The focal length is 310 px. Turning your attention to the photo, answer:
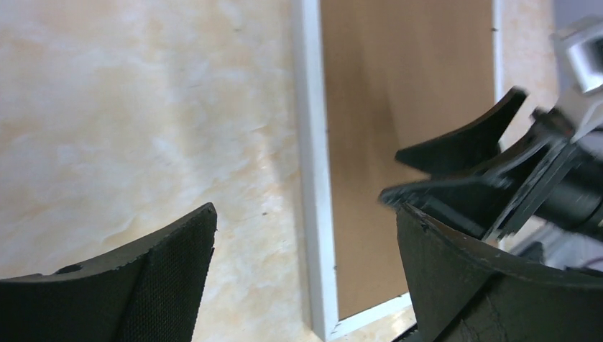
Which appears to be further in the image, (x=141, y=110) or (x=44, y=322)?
(x=141, y=110)

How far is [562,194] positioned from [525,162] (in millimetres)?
50

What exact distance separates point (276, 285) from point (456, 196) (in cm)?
19.1

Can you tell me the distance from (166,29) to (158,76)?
3.9 centimetres

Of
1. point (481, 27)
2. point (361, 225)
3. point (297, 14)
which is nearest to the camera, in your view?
point (297, 14)

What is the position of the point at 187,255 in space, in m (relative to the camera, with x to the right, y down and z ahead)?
(-0.041, 0.030, 0.111)

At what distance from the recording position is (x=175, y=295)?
0.334 feet

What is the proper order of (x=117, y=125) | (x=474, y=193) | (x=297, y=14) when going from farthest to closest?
(x=297, y=14) > (x=117, y=125) > (x=474, y=193)

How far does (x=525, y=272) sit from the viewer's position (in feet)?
0.226

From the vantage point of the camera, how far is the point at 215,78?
0.907ft

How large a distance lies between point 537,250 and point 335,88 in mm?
539

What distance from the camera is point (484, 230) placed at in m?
0.224

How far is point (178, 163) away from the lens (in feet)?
0.867

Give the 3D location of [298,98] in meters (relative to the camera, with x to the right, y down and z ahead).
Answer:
(-0.003, -0.074, 0.318)

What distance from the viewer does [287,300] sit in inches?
12.67

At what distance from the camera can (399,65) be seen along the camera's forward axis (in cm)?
36.7

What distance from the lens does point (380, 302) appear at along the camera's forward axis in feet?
1.164

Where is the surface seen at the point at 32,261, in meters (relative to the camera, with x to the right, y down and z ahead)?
(-0.189, 0.064, 0.219)

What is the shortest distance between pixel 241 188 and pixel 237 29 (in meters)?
0.146

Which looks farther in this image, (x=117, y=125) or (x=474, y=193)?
(x=117, y=125)

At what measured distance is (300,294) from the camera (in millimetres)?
329

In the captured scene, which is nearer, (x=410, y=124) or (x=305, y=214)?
(x=305, y=214)

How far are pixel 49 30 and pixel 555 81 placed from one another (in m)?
0.783
